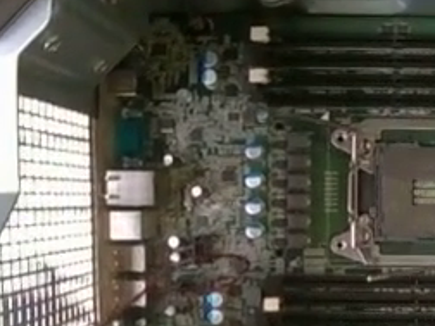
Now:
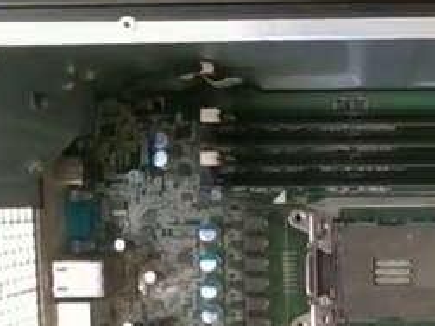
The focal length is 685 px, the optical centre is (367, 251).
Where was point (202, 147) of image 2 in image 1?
[250, 66]
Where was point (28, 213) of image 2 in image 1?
[85, 119]
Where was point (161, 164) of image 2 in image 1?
[209, 83]
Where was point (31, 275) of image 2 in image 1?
[87, 179]
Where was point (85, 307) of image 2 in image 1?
[136, 216]
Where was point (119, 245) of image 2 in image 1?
[168, 160]
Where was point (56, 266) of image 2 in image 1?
[109, 174]
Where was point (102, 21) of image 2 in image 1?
out of view
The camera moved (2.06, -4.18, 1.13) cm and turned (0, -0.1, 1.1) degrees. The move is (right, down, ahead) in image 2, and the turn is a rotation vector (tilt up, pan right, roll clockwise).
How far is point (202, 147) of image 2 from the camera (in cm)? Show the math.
Match in image 1: (250, 66)
Lens distortion: small
Without the rotation = (250, 66) rotated by (0, 0.1, -1.1) degrees = (248, 68)
Disparity in y = 68 - 147 = -79 px
Pixels from centre = 68 - 251 = -183 px
Depth = (focal length × move down - pixels from centre × move ahead) / disparity = (685 × (-4.18) - (-183) × 1.13) / (-79) = (-2863.3 - (-206.79)) / (-79) = -2656.51 / (-79) = 33.6 cm
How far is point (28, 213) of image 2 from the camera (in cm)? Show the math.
Match in image 1: (85, 119)
Lens distortion: small
Without the rotation = (85, 119) rotated by (0, 0.1, -1.1) degrees = (84, 125)
Disparity in y = 125 - 213 = -88 px
Pixels from centre = 125 - 251 = -126 px
Depth = (focal length × move down - pixels from centre × move ahead) / disparity = (685 × (-4.18) - (-126) × 1.13) / (-88) = (-2863.3 - (-142.38)) / (-88) = -2720.92 / (-88) = 30.9 cm
